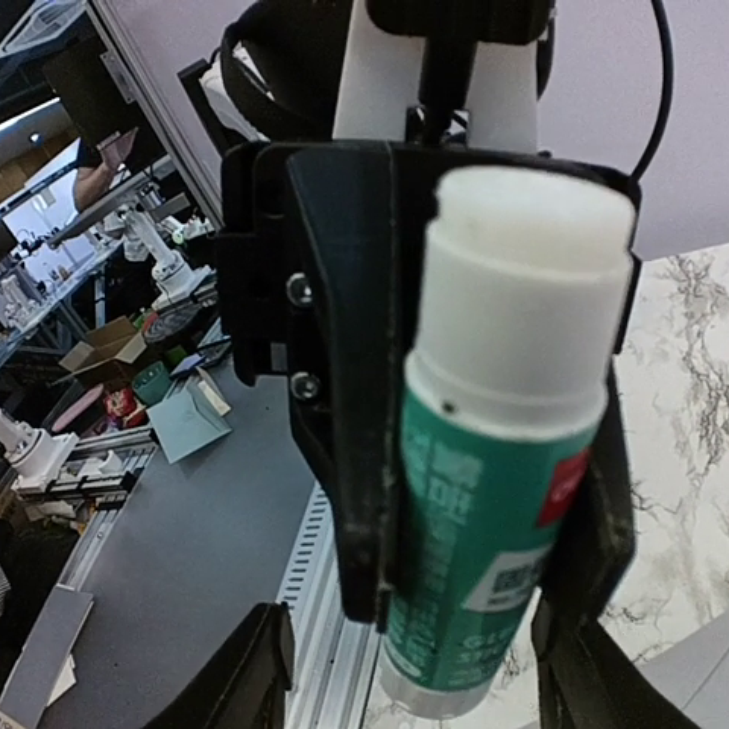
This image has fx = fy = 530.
<question>Along the tool's up/down axis, how far is the green-and-white glue stick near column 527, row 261 from the gripper's pointing line? Answer in a sentence.</question>
<answer>In end-effector coordinates, the vertical delta from the gripper's pointing axis to the green-and-white glue stick is 7.8 centimeters up.</answer>
<question>In the left-right direction, how far is the green-and-white glue stick from the fingers? Answer in a sentence.</question>
<answer>In the left-right direction, the green-and-white glue stick is displaced from the claw by 0.8 centimeters right.</answer>
